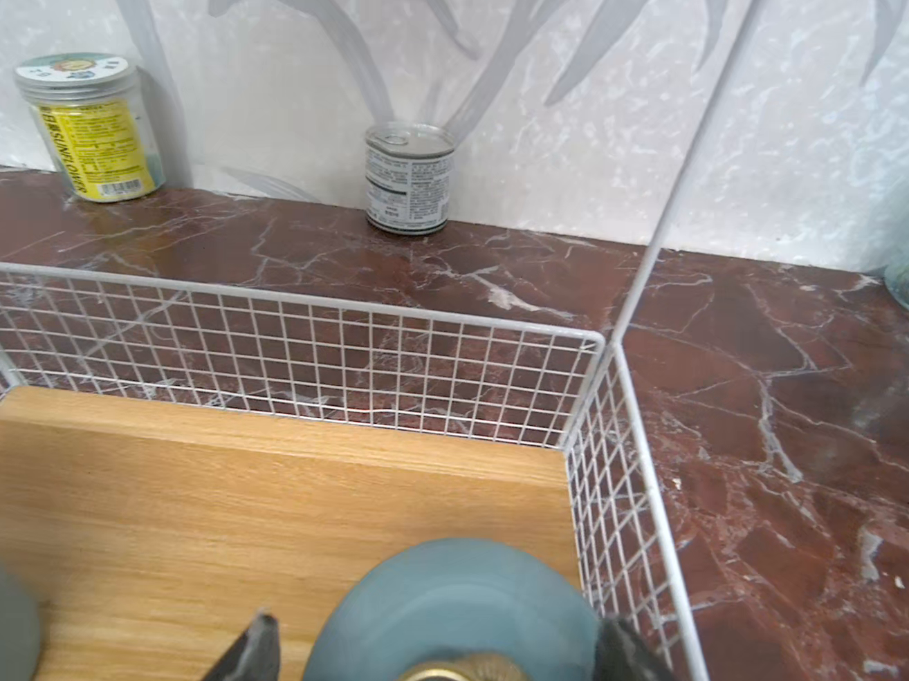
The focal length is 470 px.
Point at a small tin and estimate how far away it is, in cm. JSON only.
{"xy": [409, 151], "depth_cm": 36.3}
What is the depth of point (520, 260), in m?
0.390
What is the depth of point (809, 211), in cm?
42.9
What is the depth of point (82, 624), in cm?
17.3
